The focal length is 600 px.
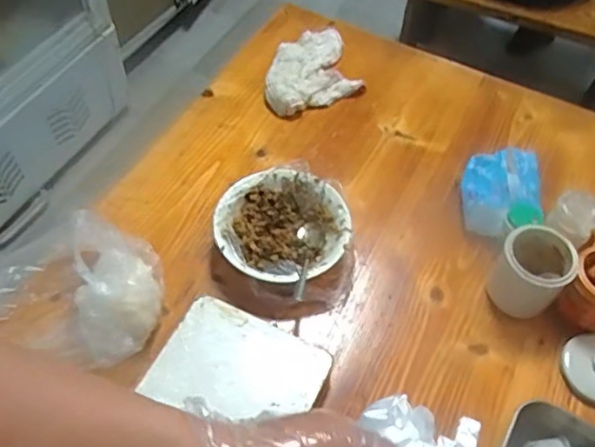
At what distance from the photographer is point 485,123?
96.8 cm

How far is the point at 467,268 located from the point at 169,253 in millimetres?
398

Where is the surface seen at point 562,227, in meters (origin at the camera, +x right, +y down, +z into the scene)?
(0.329, 0.005, 0.739)

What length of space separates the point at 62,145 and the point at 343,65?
0.88 metres

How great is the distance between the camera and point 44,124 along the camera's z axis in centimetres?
147.0

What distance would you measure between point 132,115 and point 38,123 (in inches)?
20.43

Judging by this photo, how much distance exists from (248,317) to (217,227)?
0.12m

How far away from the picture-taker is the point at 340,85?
39.13 inches

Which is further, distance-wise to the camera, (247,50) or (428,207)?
(247,50)

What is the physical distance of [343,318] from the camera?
0.76 meters

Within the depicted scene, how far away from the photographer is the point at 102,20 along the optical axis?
158.9 cm

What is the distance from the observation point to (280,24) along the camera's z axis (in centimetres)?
104.9

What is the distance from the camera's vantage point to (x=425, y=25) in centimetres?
198.2

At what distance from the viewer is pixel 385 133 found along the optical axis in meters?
0.94

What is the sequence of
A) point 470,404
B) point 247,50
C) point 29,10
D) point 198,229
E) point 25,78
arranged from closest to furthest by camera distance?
point 470,404
point 198,229
point 247,50
point 25,78
point 29,10

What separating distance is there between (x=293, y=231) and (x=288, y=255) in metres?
0.06

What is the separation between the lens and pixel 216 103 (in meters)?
0.95

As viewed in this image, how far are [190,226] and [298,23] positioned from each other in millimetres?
455

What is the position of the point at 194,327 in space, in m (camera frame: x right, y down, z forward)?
(-0.118, 0.118, 0.697)

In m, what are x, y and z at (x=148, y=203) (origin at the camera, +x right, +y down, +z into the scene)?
(-0.206, -0.028, 0.842)

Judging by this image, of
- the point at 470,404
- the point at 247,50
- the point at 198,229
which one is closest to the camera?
the point at 470,404

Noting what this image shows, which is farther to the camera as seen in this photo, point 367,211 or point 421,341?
point 367,211

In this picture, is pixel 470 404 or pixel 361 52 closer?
pixel 470 404
